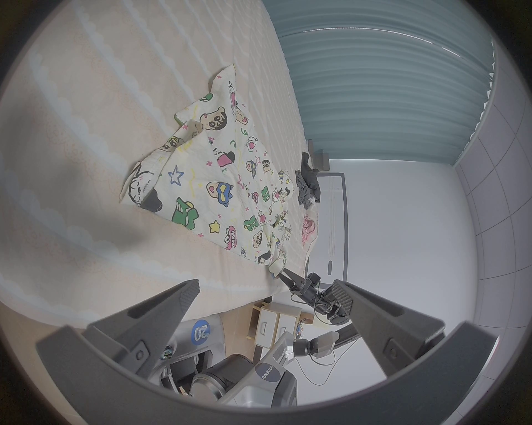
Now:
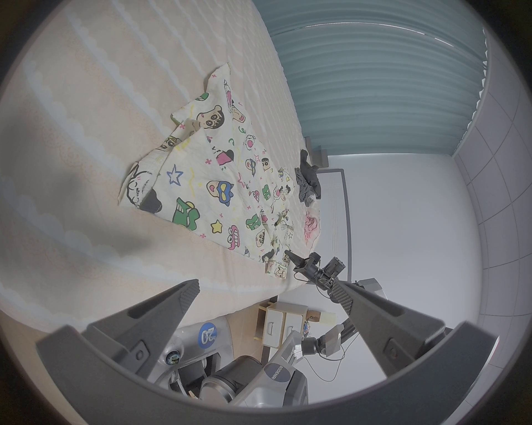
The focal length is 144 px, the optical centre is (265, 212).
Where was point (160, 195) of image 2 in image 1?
[161, 194]
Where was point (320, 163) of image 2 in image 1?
[321, 166]
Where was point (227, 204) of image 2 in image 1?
[226, 205]
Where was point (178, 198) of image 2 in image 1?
[178, 198]
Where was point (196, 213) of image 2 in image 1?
[194, 213]
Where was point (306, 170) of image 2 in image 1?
[307, 172]
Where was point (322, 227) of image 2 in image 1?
[320, 230]
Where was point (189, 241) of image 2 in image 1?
[187, 240]
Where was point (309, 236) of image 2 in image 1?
[306, 238]
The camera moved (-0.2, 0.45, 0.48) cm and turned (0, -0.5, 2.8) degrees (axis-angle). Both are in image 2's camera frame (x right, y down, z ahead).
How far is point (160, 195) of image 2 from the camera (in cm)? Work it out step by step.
Same point in image 1: (161, 194)
Lens distortion: too large to triangulate
Depth by eye ~ 12.2 cm
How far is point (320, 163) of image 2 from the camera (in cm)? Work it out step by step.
Same point in image 1: (321, 166)
Lens distortion: small
With the camera's turn undone = (321, 166) rotated by (0, 0.5, -2.8) degrees = (320, 163)
Disparity in x = 320 - 320 = 0 px, too small to triangulate
Depth by eye ~ 191.1 cm
